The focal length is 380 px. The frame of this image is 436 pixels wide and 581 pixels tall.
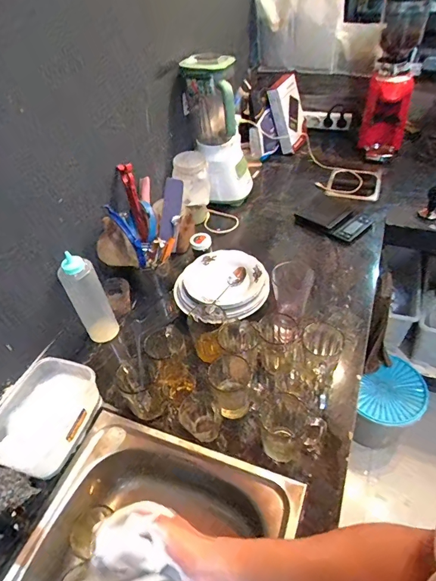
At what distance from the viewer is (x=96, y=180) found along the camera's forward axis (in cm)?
81.5

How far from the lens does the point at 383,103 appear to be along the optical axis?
1216 millimetres

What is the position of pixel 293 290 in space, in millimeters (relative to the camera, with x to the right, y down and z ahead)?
(155, 1, 778)

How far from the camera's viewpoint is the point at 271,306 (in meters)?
0.89

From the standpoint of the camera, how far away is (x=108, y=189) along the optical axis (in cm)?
86.3

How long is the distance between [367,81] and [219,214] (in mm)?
614

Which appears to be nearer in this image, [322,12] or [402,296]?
[322,12]

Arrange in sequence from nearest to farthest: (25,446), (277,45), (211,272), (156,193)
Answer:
(25,446) < (211,272) < (156,193) < (277,45)

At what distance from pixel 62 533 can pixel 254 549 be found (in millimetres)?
438

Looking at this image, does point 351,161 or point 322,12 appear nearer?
point 322,12

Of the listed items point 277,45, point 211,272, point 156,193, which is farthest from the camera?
point 277,45

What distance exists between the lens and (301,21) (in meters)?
1.29

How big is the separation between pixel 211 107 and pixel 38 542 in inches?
39.91

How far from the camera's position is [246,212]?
1.22 meters

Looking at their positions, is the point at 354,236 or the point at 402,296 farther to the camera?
the point at 402,296

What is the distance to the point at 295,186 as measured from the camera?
1.39m

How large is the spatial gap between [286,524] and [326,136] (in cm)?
139.5

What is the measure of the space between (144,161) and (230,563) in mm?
836

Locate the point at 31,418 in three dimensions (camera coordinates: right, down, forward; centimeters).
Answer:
(-35.3, 24.2, 71.9)

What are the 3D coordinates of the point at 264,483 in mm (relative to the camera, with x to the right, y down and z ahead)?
(77, 320, 629)

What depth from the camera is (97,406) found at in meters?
0.74

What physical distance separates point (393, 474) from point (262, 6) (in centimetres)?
179.0

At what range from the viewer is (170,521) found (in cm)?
42.4
